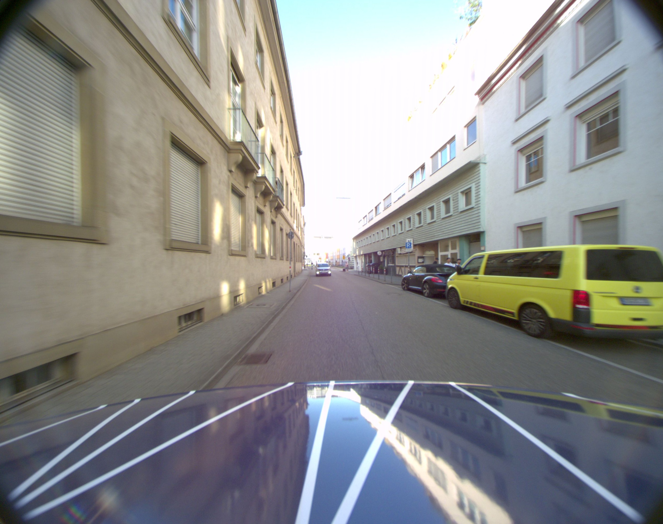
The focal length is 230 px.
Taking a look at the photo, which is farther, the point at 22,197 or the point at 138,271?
the point at 138,271

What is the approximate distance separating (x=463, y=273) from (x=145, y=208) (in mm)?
8148

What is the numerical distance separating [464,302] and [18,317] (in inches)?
343

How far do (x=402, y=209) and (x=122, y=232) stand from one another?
66.9 ft

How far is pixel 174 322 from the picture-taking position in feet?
14.9

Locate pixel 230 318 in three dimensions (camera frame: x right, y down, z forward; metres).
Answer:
(-2.96, 1.56, 6.73)

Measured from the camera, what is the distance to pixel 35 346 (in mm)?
2408

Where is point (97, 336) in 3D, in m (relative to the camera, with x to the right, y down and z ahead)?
(-3.09, 0.94, 3.06)

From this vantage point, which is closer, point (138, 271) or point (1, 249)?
point (1, 249)

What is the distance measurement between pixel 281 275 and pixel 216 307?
9.72 meters

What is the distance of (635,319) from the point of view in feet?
12.6

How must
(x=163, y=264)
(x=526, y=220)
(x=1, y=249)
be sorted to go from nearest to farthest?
(x=1, y=249) → (x=163, y=264) → (x=526, y=220)

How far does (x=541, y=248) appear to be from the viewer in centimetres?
864

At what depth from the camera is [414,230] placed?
1899 centimetres

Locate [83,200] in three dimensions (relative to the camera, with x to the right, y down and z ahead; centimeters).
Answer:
(-310, -79, 289)

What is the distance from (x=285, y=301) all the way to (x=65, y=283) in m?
7.43

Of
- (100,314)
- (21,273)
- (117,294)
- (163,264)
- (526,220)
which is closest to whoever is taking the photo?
(21,273)

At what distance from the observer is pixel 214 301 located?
6.17 meters

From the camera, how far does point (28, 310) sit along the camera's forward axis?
2.36 meters

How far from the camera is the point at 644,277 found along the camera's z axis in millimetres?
3877

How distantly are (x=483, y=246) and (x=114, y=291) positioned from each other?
43.9ft

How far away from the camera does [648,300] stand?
12.6 feet

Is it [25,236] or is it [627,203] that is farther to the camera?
[627,203]
